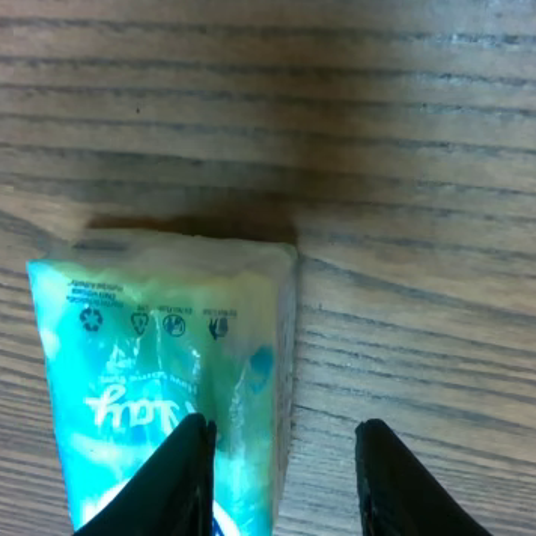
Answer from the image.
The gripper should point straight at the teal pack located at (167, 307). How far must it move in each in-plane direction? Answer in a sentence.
The alignment correction needed for the teal pack located at (167, 307) in the gripper frame is 0.9 inches left and 1.0 inches up.
